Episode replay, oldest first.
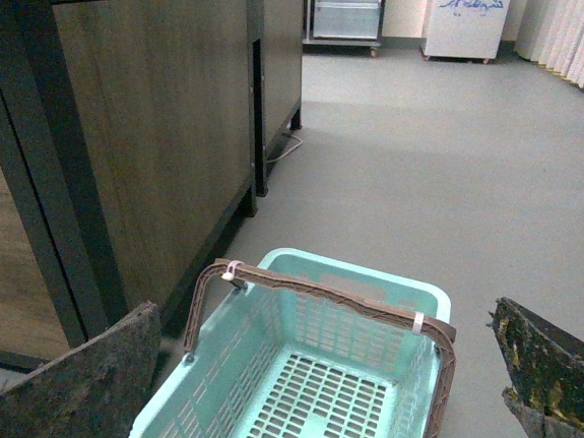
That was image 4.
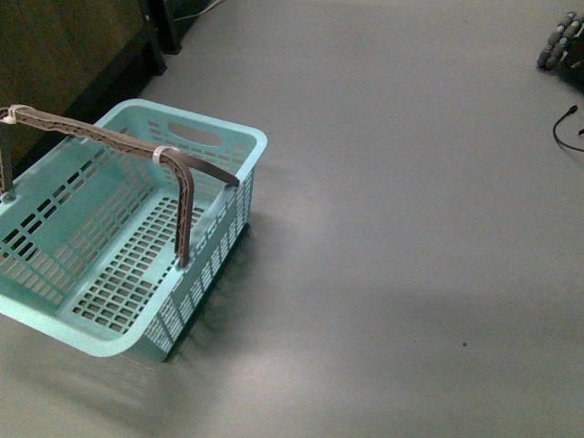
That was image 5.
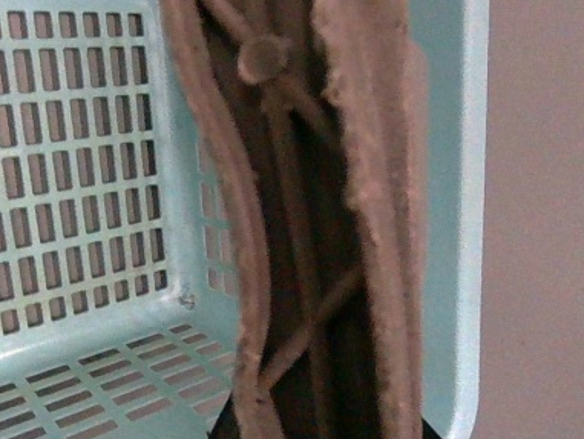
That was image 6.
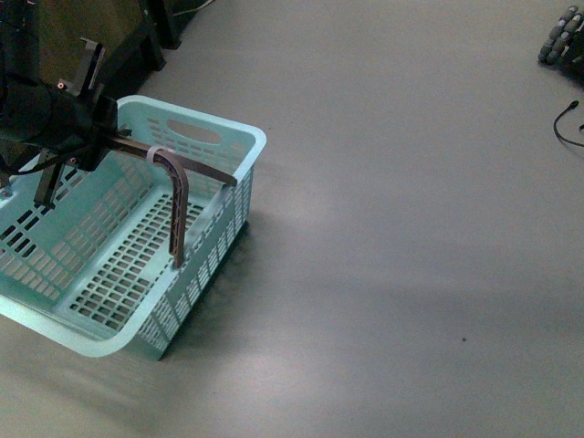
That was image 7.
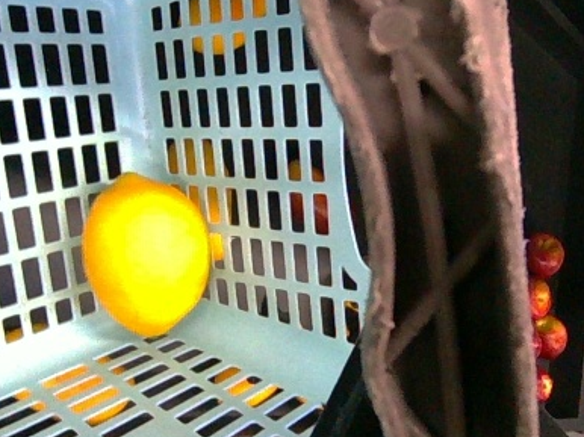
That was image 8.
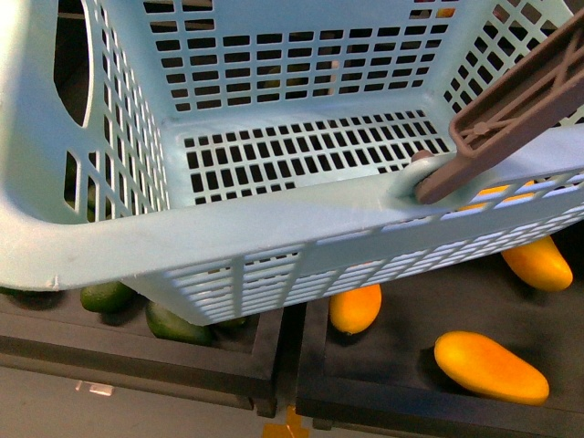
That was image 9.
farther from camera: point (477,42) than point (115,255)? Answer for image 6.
Nope.

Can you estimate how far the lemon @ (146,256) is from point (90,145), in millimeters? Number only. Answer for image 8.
72

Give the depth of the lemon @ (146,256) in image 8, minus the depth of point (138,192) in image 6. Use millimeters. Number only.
-49

